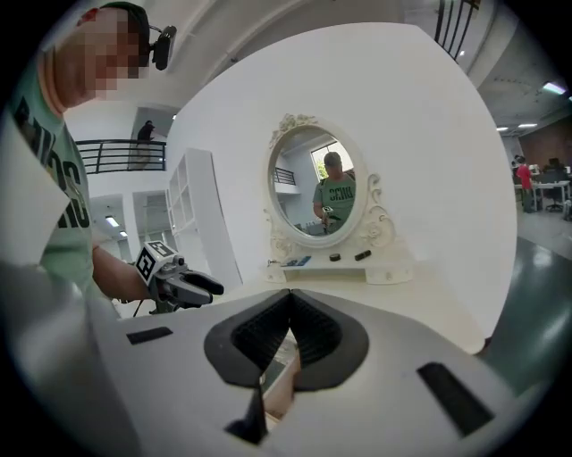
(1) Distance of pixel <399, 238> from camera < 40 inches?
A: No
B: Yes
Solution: B
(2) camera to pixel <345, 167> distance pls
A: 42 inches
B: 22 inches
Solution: B
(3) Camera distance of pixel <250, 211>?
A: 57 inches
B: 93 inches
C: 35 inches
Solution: C
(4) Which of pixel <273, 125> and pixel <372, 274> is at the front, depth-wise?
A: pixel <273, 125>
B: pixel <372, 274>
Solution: B
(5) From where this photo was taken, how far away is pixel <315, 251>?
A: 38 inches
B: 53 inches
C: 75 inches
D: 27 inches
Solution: D
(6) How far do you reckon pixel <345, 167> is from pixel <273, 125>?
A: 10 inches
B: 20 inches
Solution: B
